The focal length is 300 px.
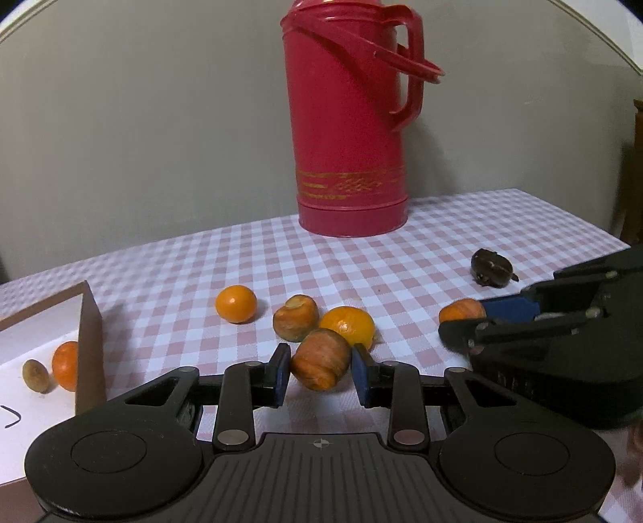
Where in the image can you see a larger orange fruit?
(349, 328)

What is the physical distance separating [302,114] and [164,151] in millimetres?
240

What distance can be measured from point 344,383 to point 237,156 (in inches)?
15.20

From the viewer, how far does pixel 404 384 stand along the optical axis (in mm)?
87

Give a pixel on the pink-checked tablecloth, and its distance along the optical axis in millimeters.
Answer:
(442, 225), 379 millimeters

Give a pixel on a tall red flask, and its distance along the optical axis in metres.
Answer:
(348, 121), 0.299 metres

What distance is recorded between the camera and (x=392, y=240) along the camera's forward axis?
0.35 meters

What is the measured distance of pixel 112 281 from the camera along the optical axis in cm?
32.0

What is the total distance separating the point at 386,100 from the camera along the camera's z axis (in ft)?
0.95

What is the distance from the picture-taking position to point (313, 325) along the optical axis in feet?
0.69

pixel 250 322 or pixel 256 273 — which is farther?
pixel 256 273

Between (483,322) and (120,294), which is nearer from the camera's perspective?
(483,322)

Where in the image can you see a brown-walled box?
[91,342]

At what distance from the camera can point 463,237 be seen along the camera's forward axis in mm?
344

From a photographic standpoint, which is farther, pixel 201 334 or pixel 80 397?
pixel 201 334

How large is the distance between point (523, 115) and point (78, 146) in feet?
2.85

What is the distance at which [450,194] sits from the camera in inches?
20.73

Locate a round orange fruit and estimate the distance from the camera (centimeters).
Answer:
(236, 304), 22.6 centimeters

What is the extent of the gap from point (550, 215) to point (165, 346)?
0.57 m

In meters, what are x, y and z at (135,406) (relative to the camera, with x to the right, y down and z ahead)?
(-0.051, 0.035, 0.065)

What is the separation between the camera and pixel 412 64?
8.98 inches

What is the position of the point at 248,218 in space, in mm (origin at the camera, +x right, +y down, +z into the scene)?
(-120, -98, 480)
